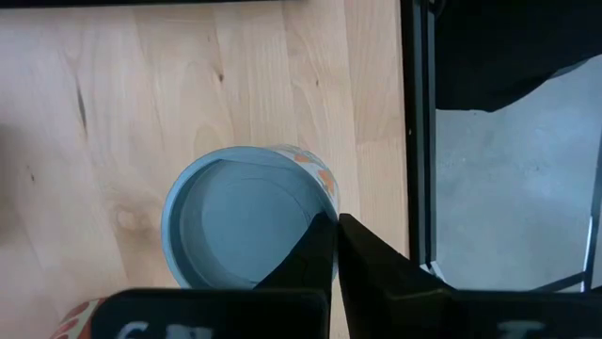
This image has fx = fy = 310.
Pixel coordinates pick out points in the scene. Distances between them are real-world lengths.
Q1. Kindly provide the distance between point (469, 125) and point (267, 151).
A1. 141.9 cm

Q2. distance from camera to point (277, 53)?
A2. 21.9 cm

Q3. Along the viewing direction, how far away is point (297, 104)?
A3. 23.2 cm

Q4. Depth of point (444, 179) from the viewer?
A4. 132.9 cm

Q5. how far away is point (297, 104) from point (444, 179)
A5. 126.3 cm

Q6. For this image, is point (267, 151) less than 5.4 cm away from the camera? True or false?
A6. False

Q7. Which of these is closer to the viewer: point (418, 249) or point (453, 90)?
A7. Point (418, 249)

